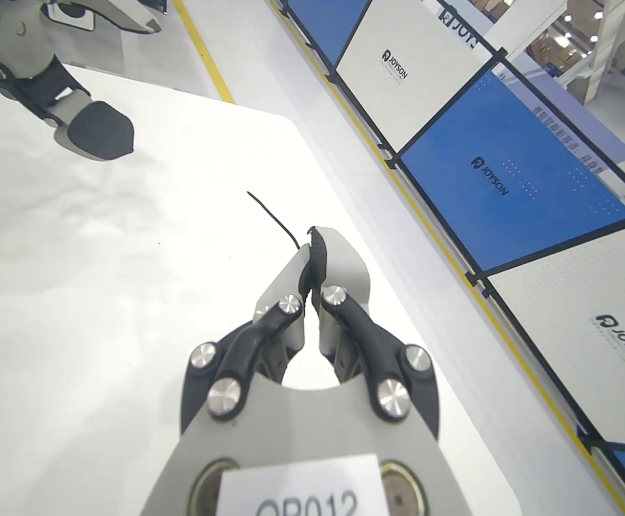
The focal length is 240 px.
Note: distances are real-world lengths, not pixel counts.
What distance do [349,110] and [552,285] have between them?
2418 mm

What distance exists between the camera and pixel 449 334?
5.057ft

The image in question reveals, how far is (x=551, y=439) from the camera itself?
4.975 feet

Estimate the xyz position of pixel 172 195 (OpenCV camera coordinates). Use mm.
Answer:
(-217, -78, 329)

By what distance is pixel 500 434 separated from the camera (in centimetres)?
132.4

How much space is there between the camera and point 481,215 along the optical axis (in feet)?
6.286

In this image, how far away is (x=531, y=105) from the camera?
1544 mm

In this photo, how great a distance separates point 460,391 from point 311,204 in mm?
1572

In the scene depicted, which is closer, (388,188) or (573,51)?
(388,188)

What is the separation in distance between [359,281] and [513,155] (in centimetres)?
227.3

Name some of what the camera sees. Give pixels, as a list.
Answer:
- tie (288, 231)

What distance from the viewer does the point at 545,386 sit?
176.2cm

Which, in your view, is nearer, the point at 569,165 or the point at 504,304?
the point at 569,165

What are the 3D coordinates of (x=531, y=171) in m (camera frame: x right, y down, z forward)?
(1.587, -0.550, 1.625)

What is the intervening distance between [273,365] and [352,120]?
2713 millimetres

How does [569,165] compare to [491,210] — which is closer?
[569,165]

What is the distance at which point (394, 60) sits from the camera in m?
2.096

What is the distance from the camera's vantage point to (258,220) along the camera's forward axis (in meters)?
0.391
